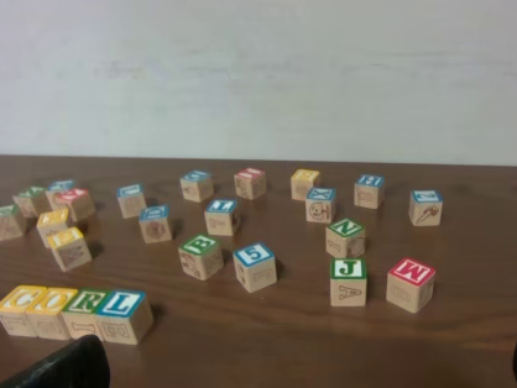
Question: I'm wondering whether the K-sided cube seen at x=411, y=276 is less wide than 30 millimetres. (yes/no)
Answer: no

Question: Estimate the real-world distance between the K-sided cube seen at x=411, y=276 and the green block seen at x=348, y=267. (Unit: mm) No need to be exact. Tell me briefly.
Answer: Roughly 53 millimetres.

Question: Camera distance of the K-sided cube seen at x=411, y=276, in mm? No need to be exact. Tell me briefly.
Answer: Somewhere near 335 millimetres.

